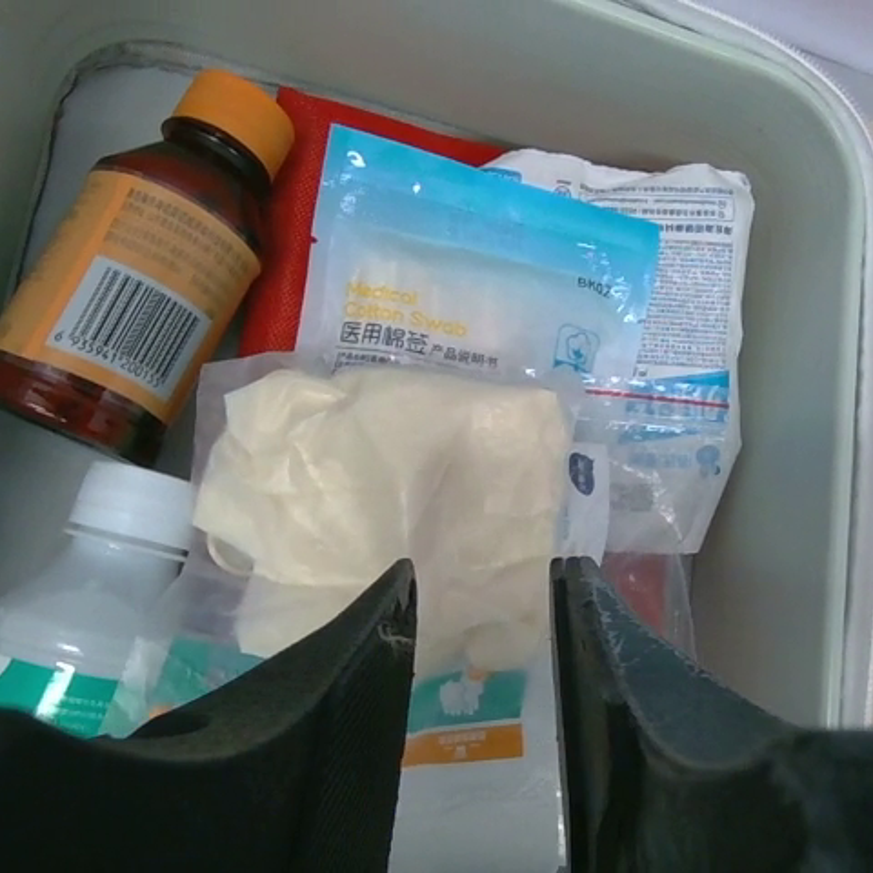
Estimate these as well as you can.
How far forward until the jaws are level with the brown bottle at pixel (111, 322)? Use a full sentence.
The brown bottle at pixel (111, 322) lies ahead of the gripper tips, along the gripper axis, by 5.5cm.

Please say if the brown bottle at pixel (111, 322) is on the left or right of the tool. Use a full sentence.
With the gripper as reference, the brown bottle at pixel (111, 322) sits to the left.

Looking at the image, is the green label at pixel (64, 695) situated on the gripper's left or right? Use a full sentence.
Relative to the end effector, the green label at pixel (64, 695) falls on the left.

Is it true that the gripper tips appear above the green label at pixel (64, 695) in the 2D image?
Yes.

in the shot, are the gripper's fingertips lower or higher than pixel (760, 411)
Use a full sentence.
In the shot, the gripper's fingertips appear lower than pixel (760, 411).

